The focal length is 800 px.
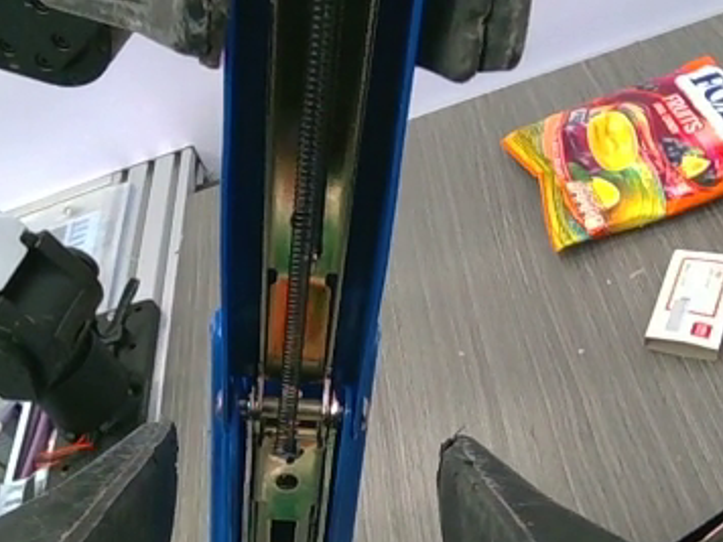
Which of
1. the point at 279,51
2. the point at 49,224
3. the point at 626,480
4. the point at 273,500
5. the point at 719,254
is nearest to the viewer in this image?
the point at 279,51

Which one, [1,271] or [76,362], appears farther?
[76,362]

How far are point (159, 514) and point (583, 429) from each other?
35.3 centimetres

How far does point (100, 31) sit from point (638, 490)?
0.329 meters

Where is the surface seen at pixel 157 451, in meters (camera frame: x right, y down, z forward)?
(-0.033, 0.029, 0.126)

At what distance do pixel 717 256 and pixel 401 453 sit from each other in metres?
0.219

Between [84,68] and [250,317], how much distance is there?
0.200m

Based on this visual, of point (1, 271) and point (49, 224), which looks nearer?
point (1, 271)

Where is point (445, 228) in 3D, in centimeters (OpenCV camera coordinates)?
(6.1, -3.0, 59.0)

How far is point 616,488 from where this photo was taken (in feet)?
1.344

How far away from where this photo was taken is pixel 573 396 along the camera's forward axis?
0.457m

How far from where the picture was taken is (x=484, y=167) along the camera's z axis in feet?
2.047

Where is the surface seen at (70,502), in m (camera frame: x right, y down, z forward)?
(-0.038, 0.030, 0.099)

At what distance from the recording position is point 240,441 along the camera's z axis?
0.129m

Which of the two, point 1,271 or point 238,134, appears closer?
point 238,134

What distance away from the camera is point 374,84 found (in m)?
0.101

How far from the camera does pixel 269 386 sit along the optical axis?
0.405 ft

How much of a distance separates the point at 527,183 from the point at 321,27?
51.9 centimetres

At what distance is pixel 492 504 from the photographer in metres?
0.101

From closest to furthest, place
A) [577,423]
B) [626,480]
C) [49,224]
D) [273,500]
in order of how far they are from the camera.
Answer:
1. [273,500]
2. [626,480]
3. [577,423]
4. [49,224]

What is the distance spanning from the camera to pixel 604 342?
0.476 m

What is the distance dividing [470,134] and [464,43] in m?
0.569

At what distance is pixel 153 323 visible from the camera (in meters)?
0.609
